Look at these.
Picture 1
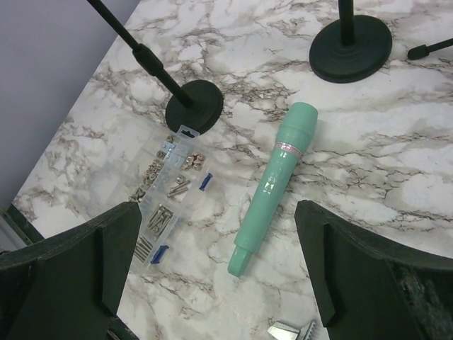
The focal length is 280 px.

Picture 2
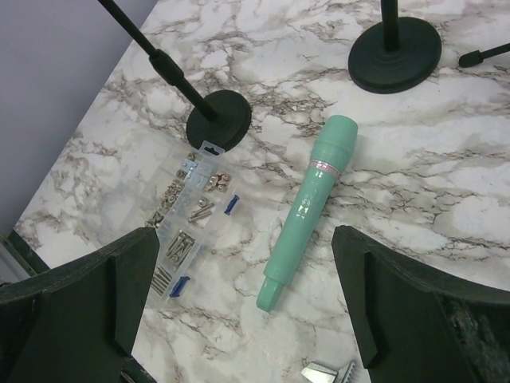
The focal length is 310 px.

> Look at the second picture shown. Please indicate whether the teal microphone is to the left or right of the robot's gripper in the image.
right
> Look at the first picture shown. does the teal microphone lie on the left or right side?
right
